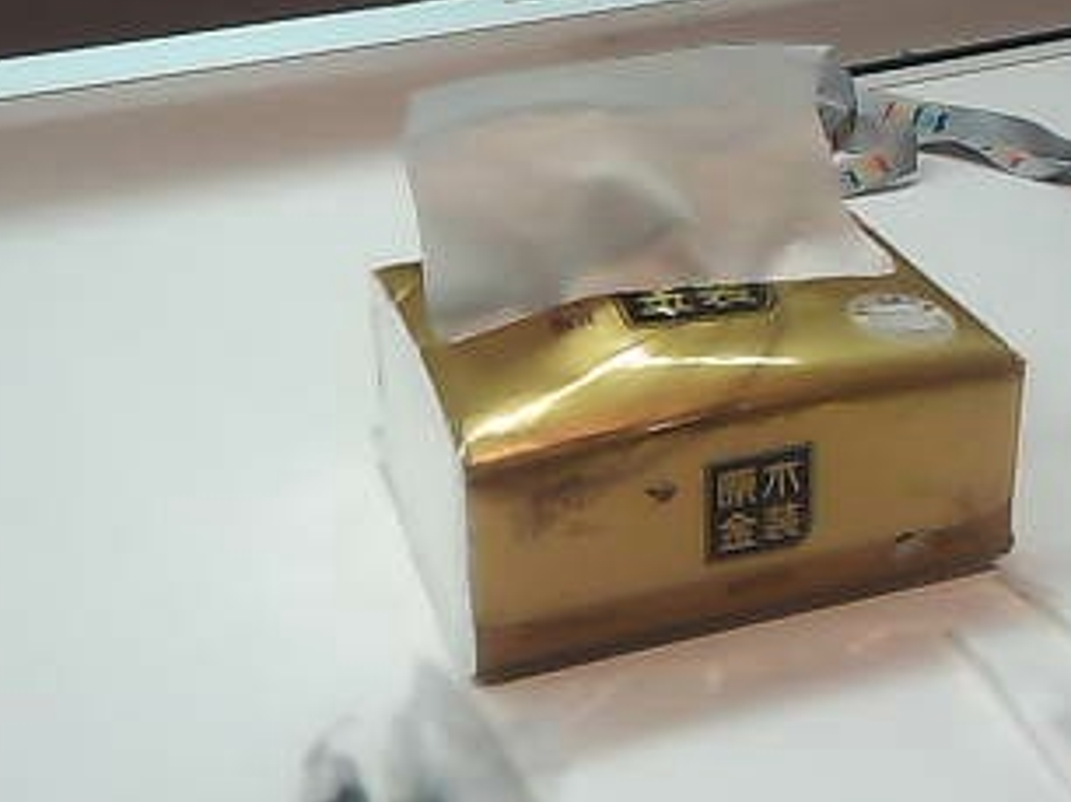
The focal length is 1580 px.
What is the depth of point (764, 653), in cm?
35.9
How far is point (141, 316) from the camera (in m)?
0.512
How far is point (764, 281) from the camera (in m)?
0.386
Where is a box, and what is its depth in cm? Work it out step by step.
Location: (624, 471)
Edges: (697, 290), (700, 630)
Size in pixels = sqrt((700 - 697)**2 + (630 - 290)**2) = 340 px
Actual size ~ 7.7 cm
Depth = focal length * actual size / size in pixels = 1580 * 7.7 / 340 = 35.8 cm
